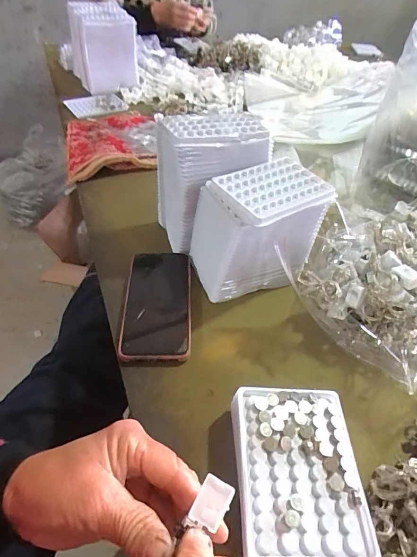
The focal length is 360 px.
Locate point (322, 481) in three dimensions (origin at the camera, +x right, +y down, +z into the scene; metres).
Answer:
(0.090, 0.161, 0.289)

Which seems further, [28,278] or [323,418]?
[28,278]

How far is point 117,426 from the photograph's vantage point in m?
0.258

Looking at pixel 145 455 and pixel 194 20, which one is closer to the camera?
pixel 145 455

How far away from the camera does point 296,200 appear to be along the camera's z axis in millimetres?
411

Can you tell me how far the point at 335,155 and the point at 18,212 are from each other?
131.5 cm

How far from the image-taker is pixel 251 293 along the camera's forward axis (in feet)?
1.555

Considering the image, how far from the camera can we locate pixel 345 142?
76.5 centimetres

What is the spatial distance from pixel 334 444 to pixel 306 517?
0.208ft

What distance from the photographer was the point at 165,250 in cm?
50.6

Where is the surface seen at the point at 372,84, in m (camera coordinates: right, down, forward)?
(0.407, -0.482, 0.905)

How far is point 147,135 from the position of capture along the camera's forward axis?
726mm

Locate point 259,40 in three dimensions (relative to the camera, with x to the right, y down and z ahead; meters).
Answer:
(0.168, -0.778, 1.195)

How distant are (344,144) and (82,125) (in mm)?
557

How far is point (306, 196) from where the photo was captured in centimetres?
41.8

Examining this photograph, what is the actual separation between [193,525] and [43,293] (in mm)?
1296

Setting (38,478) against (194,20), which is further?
(194,20)

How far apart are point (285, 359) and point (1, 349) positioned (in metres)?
1.082

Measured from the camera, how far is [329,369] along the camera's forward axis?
1.328 ft

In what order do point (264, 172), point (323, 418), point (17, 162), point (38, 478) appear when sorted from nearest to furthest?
point (38, 478) < point (323, 418) < point (264, 172) < point (17, 162)

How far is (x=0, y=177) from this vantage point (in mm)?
1509

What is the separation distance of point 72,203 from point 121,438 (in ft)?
4.048

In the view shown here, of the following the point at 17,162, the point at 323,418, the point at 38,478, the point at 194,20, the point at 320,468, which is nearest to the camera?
the point at 38,478
